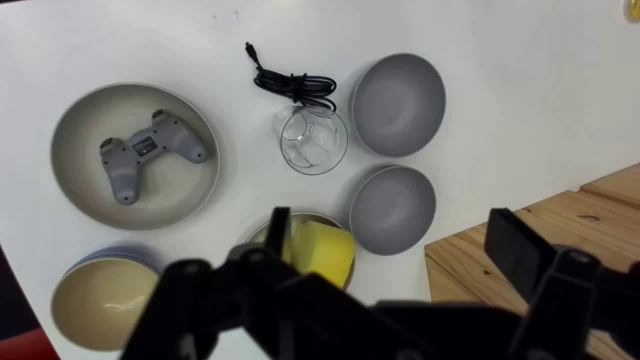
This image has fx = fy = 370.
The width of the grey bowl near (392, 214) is 6.1 inches.
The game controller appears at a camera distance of 21.0 inches.
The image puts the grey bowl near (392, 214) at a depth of 28.5 inches.
